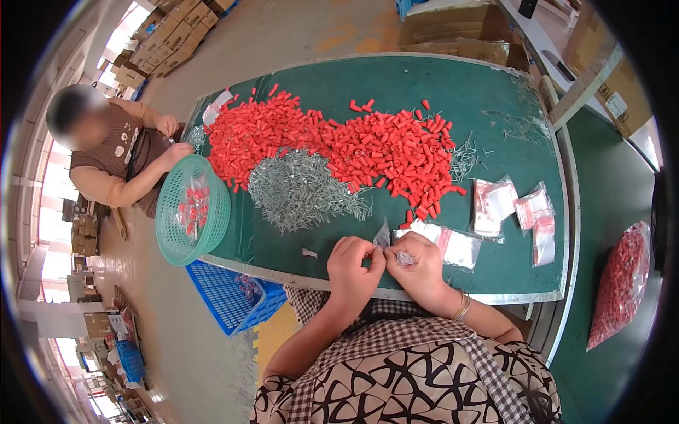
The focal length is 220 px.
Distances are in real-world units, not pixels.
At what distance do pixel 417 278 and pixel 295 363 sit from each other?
234mm

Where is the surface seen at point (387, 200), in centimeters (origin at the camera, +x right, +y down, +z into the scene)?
(8.9, -4.0, 39.4)

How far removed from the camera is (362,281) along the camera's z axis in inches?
11.35

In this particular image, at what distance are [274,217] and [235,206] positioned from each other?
0.13 metres

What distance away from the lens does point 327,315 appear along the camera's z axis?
0.31 metres

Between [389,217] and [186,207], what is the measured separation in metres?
0.54

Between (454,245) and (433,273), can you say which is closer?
(433,273)

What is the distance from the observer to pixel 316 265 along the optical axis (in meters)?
0.42

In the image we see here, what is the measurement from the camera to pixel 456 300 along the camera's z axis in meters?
0.29

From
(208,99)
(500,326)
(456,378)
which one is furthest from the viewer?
(208,99)

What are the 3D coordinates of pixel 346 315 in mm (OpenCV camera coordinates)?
(10, 135, 295)

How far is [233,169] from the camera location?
0.48 m

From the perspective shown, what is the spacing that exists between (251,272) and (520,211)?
0.57m

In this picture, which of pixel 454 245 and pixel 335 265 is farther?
pixel 454 245

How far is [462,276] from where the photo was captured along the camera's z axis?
341 millimetres

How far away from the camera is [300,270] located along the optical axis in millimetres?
421

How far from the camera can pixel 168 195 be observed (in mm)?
476

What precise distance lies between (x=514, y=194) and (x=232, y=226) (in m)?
0.62

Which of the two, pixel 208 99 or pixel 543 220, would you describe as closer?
pixel 543 220

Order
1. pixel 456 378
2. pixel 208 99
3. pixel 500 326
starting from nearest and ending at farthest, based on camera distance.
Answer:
pixel 456 378
pixel 500 326
pixel 208 99

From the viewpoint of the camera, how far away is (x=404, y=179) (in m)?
0.37

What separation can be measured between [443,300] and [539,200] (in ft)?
0.95

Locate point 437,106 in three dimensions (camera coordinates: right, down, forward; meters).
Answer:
(0.213, -0.250, 0.387)
